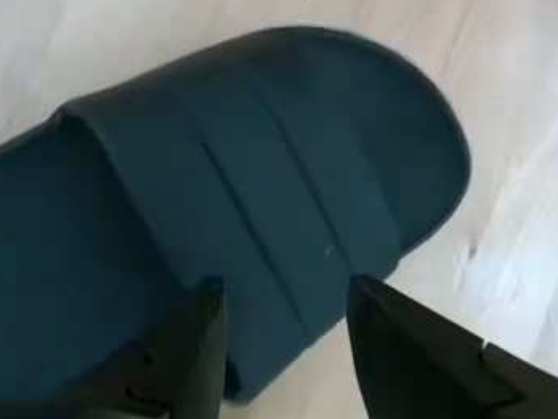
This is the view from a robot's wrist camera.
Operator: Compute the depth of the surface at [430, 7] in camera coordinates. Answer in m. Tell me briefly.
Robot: From where the picture was taken, the surface at [430, 7] is about 0.217 meters away.
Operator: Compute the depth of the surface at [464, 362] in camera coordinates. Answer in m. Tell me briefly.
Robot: From where the picture was taken, the surface at [464, 362] is about 0.070 meters away.
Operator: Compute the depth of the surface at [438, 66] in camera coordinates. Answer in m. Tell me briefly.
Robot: From where the picture was taken, the surface at [438, 66] is about 0.220 meters away.
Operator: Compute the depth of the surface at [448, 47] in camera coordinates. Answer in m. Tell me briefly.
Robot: From where the picture was taken, the surface at [448, 47] is about 0.222 meters away.
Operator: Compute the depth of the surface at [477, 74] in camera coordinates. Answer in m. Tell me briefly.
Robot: From where the picture was taken, the surface at [477, 74] is about 0.228 meters away.
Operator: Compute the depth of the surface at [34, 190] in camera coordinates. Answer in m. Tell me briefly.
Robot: From where the picture was taken, the surface at [34, 190] is about 0.143 meters away.
